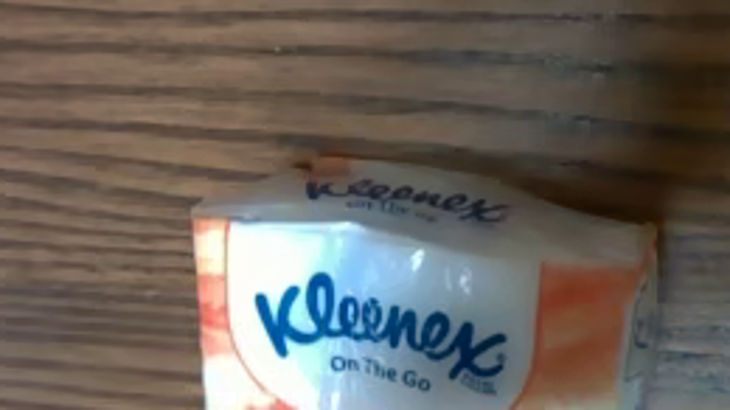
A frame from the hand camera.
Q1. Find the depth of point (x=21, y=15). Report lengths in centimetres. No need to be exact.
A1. 14 cm

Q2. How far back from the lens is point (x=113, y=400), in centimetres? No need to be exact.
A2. 16 cm

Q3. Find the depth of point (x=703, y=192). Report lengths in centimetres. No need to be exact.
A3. 11 cm

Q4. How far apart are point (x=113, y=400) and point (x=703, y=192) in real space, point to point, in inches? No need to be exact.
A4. 4 in

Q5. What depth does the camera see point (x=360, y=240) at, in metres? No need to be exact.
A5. 0.11 m

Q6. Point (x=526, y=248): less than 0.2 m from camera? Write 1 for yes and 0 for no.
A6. 1

